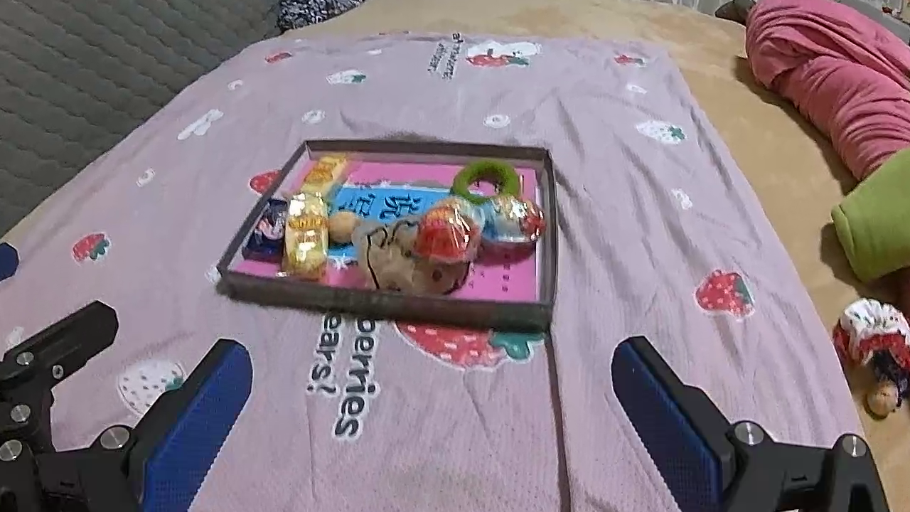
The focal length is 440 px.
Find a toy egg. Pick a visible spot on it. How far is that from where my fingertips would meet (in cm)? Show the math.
Where the fingertips would meet: pixel (438, 336), depth ≈ 12.9 cm
Toy egg: pixel (515, 220), depth ≈ 37.5 cm
Forward = object depth − fingertip depth = 37.5 − 12.9 = 24.6 cm
Right of the fingertips ≈ 6.9 cm
Down from the fingertips ≈ -3.2 cm
Straight-line distance = √(forward² + right² + down²) = √(24.6² + 6.9² + (-3.2)²) = 25.7 cm
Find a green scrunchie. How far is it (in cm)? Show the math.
Pixel: (488, 169)
Edges: (451, 188), (517, 174)
Apparent size = √((517 − 451)² + (188 − 174)²) = 67 px
Physical size ≈ 7.3 cm
Depth = focal length × physical size ÷ apparent size = 440 × 7.3 ÷ 67 = 47.9 cm
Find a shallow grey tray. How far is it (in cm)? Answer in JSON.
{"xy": [274, 291], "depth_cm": 36.8}
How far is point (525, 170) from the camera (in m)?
0.497
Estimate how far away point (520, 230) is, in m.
0.375
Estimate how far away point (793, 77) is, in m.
0.595
